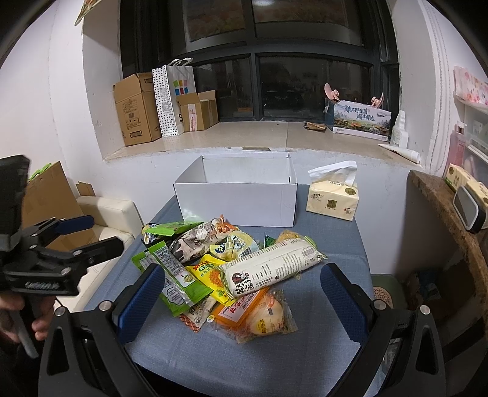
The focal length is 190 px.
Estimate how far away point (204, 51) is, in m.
0.805
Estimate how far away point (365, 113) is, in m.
0.626
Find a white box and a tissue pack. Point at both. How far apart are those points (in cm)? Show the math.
White box: pixel (251, 188), depth: about 39.9 cm
Tissue pack: pixel (332, 199), depth: about 43.0 cm
Gap in the image plane: about 20.8 cm
Depth gap = 43.0 - 39.9 = 3.1 cm
Straight-line distance = sqrt(gap in the image plane^2 + depth gap^2) = sqrt(20.8^2 + 3.1^2) = 21.0 cm
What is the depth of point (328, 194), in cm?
43.0
